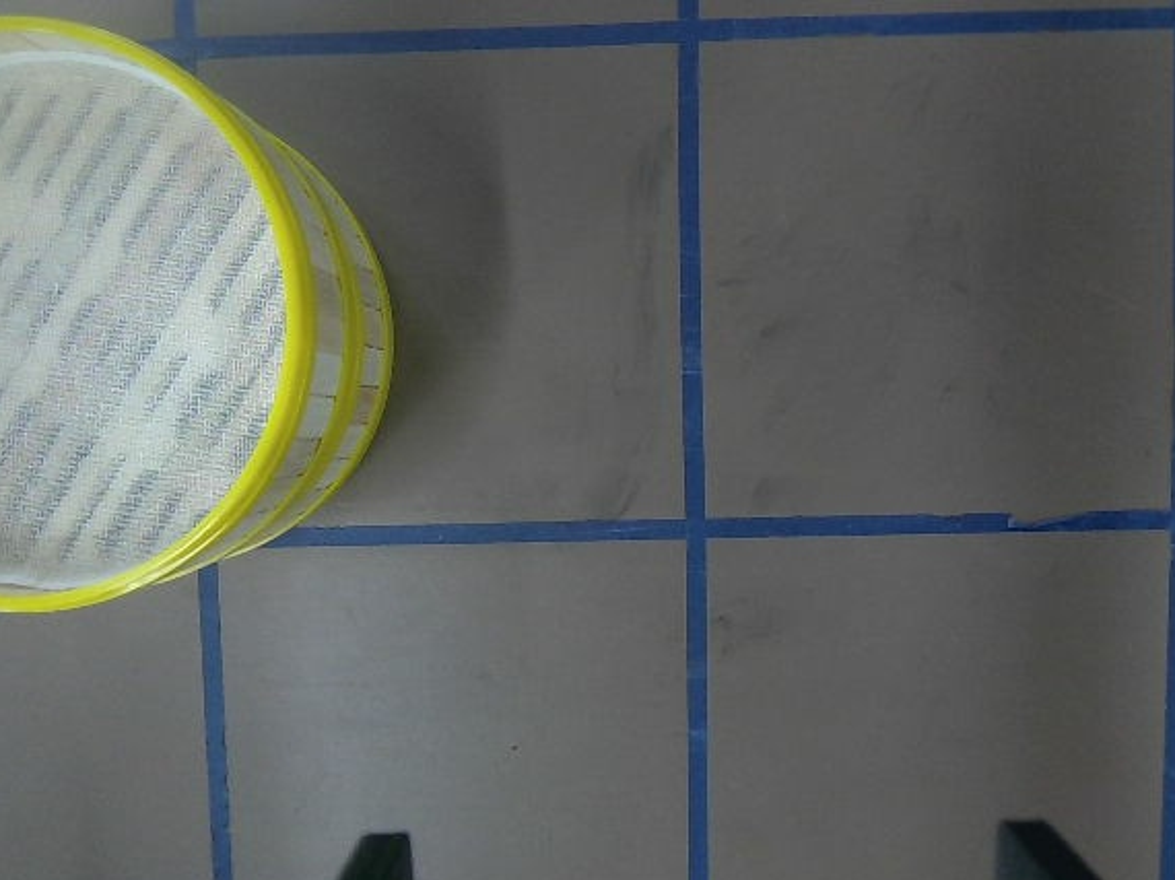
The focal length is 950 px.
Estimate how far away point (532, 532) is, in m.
0.468
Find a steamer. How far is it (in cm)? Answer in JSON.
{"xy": [351, 351], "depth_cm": 39.8}
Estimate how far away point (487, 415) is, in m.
0.464
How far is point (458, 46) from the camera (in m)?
0.451
